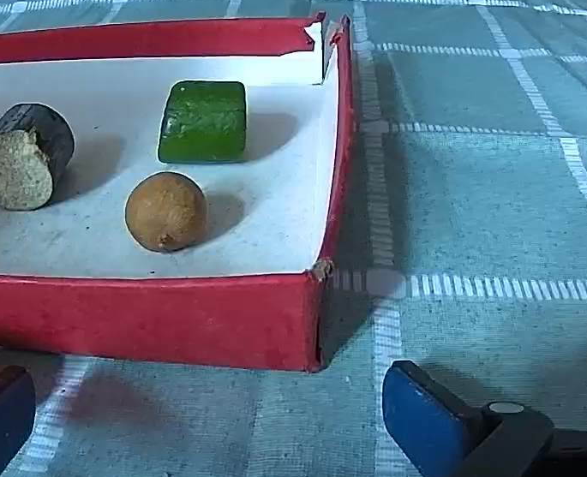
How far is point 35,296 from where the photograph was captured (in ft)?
0.51

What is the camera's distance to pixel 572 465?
0.286ft

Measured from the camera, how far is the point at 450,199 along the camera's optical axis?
0.785ft

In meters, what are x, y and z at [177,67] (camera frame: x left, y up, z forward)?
(0.056, 0.085, 0.308)

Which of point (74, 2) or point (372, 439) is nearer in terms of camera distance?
point (372, 439)

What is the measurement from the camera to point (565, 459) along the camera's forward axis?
87mm

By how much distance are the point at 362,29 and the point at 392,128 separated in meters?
0.13

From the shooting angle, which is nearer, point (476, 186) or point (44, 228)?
point (44, 228)

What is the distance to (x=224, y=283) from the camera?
0.501 ft

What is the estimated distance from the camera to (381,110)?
29.7 centimetres

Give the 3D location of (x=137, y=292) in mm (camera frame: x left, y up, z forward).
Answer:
(38, -13, 155)

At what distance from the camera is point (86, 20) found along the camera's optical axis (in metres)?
0.43

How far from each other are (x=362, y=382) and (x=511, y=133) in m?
0.16

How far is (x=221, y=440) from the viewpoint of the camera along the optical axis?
155mm

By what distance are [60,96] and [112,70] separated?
3.0cm

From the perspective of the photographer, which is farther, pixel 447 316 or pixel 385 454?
pixel 447 316

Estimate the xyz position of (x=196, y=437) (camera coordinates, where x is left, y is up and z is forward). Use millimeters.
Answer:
(24, -50, 156)

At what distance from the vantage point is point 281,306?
15.7 cm

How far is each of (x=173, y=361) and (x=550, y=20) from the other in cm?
37.4

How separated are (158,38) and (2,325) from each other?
188mm

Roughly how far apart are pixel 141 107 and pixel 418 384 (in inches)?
8.61

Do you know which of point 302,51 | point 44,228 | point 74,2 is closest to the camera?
point 44,228

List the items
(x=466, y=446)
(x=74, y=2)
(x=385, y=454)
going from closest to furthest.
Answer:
(x=466, y=446), (x=385, y=454), (x=74, y=2)
